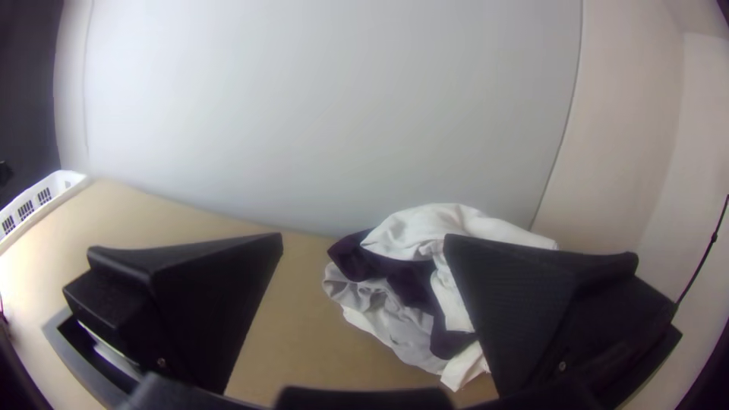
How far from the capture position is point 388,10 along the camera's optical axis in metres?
0.515

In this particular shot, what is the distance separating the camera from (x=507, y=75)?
0.567m

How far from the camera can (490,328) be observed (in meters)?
0.069

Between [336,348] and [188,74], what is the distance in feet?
2.417

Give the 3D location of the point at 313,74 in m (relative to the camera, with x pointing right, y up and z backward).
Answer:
(-0.122, 0.233, -0.573)

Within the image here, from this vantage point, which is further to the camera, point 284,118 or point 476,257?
point 284,118

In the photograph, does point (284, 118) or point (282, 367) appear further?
point (284, 118)

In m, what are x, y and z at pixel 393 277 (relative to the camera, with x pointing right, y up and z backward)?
(0.035, -0.129, -0.307)

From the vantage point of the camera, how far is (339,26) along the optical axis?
53.1 centimetres

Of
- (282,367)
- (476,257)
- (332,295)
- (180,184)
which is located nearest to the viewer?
(476,257)

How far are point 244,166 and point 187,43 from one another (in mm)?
399

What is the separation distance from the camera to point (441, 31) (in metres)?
0.532

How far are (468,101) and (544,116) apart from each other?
0.253 metres

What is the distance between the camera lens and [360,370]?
0.990 ft

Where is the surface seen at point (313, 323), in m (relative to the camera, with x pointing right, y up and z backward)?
(-0.085, -0.245, -0.370)

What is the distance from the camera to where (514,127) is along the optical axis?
2.019 feet

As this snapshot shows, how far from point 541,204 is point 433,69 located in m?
0.552

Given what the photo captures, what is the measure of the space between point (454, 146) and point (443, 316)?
0.469m

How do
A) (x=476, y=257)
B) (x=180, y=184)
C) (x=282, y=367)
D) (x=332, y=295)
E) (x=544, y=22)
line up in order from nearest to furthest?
(x=476, y=257) → (x=282, y=367) → (x=332, y=295) → (x=544, y=22) → (x=180, y=184)

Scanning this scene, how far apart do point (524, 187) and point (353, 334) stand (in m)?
0.626

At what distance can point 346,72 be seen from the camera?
572 mm

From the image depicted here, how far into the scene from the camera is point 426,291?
11.09 inches

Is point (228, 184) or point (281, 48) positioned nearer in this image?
point (281, 48)
